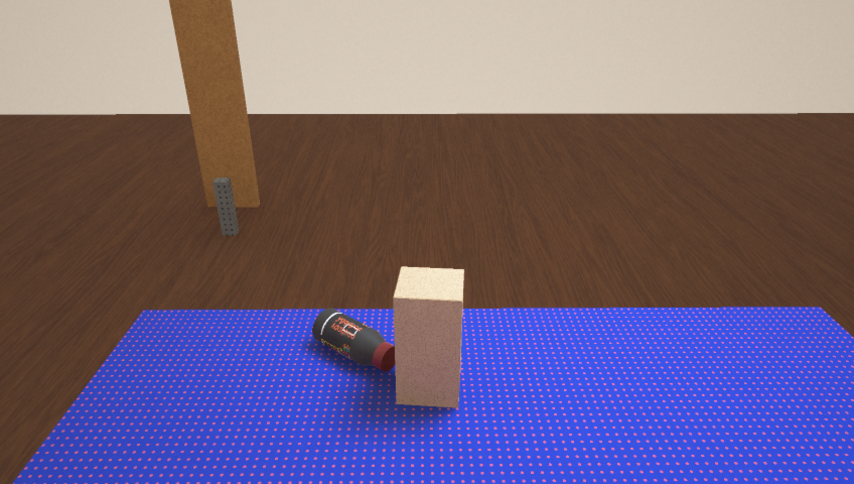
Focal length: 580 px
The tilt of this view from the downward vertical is 63°.
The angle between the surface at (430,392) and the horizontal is 90°.
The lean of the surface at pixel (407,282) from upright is 90°.
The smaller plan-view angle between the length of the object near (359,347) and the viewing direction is 51°.
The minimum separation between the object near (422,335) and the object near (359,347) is 5 mm.
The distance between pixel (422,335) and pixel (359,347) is 108 mm.
